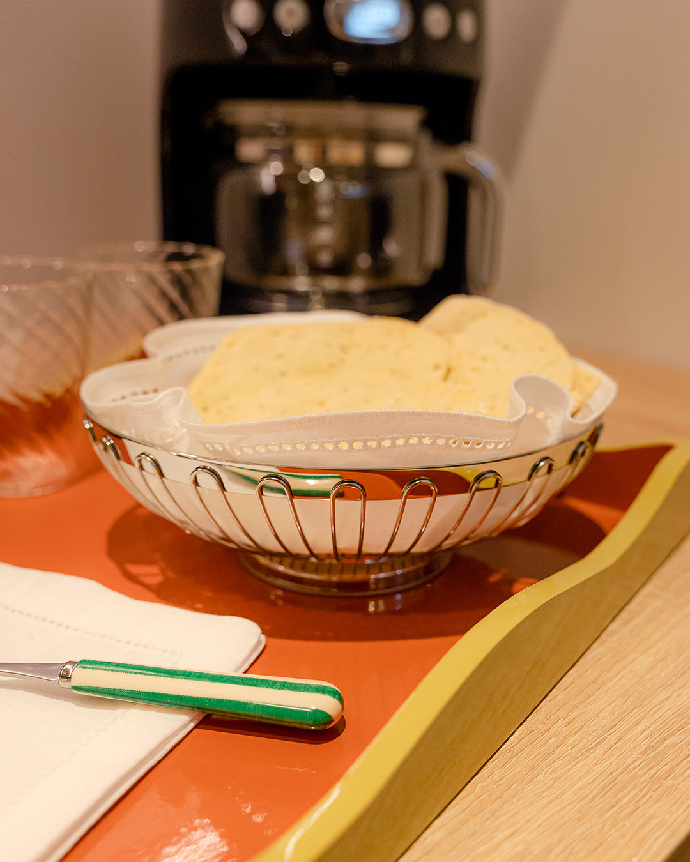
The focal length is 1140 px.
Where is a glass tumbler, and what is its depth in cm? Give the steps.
Pixel: (145, 290)
Endpoints: (91, 318), (222, 253)
Size in the image = √((222 - 91)² + (318 - 253)²) = 146 px
Actual size ≈ 7.9 cm
Depth = focal length · actual size / size in the image = 1140 · 7.9 / 146 = 61.7 cm
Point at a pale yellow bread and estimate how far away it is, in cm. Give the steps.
Pixel: (384, 364)
Endpoints: (191, 382), (588, 371)
Size in the image = √((588 - 191)² + (382 - 371)²) = 397 px
Actual size ≈ 17.2 cm
Depth = focal length · actual size / size in the image = 1140 · 17.2 / 397 = 49.4 cm
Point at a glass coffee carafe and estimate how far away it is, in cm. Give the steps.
Pixel: (342, 204)
Endpoints: (217, 196), (497, 214)
Size in the image = √((497 - 217)² + (214 - 196)²) = 281 px
Actual size ≈ 18.5 cm
Depth = focal length · actual size / size in the image = 1140 · 18.5 / 281 = 75.1 cm
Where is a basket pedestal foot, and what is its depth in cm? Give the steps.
Pixel: (347, 573)
Endpoints: (248, 571), (441, 571)
Size in the image = 441 - 248 = 193 px
Actual size ≈ 7.9 cm
Depth = focal length · actual size / size in the image = 1140 · 7.9 / 193 = 46.7 cm
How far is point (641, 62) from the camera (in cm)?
87.3
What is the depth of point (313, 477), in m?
0.418
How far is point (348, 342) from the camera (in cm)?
51.0
